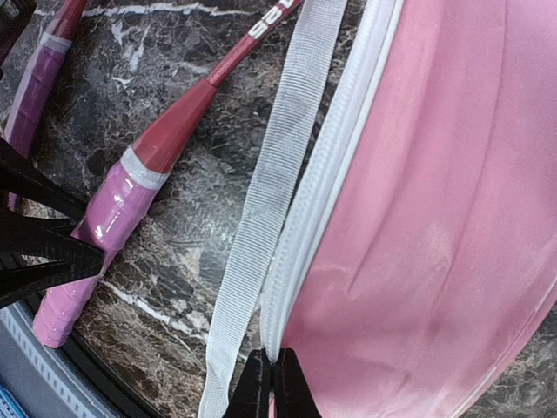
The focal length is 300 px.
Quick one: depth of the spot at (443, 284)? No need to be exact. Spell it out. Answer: Eleven centimetres
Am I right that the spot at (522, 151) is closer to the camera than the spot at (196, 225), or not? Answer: Yes
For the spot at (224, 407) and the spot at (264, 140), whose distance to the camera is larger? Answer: The spot at (224, 407)
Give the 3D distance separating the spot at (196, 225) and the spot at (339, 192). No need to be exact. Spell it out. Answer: Seven centimetres
